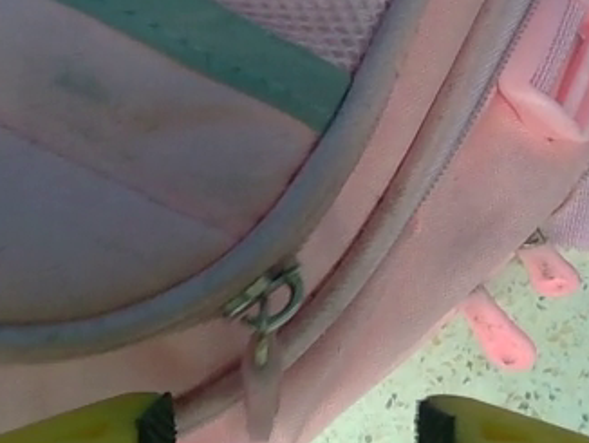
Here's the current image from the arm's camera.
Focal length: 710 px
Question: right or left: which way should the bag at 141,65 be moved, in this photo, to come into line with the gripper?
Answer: Right.

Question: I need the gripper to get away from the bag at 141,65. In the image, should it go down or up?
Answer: Down.

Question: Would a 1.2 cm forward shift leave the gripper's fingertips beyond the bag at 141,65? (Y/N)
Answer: N.

